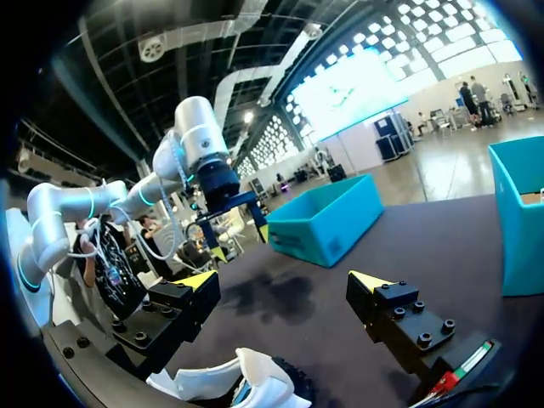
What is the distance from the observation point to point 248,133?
7.112 meters

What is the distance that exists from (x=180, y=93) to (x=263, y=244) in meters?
5.723

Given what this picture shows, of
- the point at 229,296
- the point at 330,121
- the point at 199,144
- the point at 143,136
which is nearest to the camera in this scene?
the point at 199,144

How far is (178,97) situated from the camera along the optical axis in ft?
13.462

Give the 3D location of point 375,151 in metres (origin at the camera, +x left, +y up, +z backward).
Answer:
(-2.757, 1.732, -4.718)

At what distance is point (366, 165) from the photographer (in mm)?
5053

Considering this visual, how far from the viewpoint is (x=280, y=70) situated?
486.7 cm

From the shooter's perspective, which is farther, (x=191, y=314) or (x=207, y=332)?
(x=207, y=332)

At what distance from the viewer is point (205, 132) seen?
321 mm

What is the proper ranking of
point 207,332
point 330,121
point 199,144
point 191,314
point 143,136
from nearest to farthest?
point 191,314 → point 199,144 → point 207,332 → point 330,121 → point 143,136

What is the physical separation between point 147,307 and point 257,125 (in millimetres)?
7757

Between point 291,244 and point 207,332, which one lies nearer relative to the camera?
point 207,332

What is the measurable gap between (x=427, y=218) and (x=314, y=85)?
166.6cm

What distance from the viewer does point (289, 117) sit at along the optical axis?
246.96 inches

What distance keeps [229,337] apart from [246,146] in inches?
302.79

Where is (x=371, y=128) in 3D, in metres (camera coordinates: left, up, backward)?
(-2.606, 2.382, -4.474)

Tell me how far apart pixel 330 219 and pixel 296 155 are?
655.5cm

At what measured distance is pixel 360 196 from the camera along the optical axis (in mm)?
495

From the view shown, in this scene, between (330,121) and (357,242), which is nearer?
(357,242)

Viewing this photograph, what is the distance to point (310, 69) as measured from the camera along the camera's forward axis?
4843mm

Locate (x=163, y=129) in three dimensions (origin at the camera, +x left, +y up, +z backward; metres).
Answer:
(4.322, 2.855, -4.903)

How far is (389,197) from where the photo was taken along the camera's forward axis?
2536mm

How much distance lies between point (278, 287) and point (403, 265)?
1.057 ft
